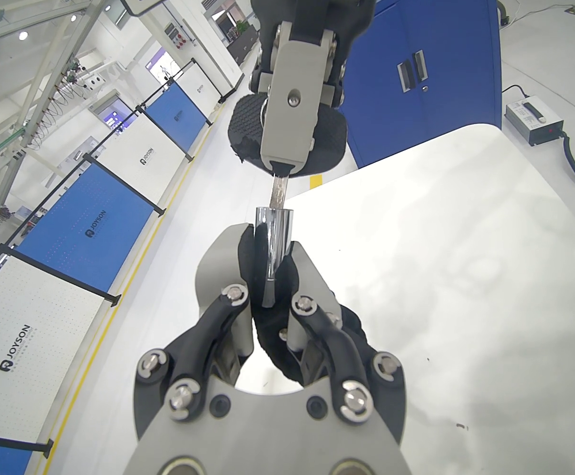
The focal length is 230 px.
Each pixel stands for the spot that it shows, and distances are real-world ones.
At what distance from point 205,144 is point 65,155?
2558 millimetres

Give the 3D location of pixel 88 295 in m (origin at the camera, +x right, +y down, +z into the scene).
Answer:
(-2.165, 0.629, 2.227)

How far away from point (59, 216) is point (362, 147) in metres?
2.942

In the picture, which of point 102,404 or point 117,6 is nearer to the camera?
point 102,404

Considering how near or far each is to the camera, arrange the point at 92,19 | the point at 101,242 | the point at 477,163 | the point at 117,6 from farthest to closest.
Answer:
the point at 117,6 → the point at 92,19 → the point at 101,242 → the point at 477,163

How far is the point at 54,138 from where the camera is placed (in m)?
3.601

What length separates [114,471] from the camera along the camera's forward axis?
3.575 ft

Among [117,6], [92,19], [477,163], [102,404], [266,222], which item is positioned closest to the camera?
[266,222]

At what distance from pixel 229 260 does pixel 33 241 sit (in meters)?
3.021

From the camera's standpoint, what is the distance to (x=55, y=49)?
334.1cm

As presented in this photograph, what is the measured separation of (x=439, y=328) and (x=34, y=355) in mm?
3065

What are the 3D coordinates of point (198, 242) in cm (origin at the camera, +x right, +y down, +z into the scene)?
(-86.4, 4.3, 214.7)

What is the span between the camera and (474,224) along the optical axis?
374 mm

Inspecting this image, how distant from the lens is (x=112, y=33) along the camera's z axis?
167.43 inches

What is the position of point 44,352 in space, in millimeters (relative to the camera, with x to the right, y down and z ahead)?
(-2300, 1089, 1801)

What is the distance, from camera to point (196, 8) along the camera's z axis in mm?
4660

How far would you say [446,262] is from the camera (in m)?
0.364

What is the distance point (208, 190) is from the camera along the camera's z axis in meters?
2.777

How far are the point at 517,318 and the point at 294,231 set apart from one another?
0.433 metres

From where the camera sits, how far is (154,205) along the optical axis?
3.157 metres

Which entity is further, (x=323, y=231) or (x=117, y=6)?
(x=117, y=6)

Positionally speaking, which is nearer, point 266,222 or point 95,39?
point 266,222

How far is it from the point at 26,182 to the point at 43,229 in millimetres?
2484
